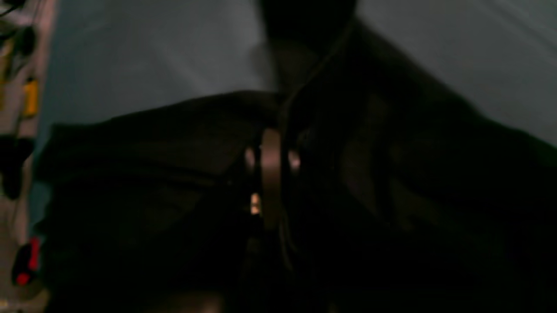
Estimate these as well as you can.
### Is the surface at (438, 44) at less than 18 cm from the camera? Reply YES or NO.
YES.

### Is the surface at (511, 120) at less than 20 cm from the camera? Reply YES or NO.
YES.

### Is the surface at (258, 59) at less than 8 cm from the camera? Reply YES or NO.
NO.

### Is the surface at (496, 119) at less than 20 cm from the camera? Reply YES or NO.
YES.

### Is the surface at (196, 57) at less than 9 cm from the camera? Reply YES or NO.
NO.

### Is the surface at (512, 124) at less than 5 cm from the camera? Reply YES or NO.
NO.

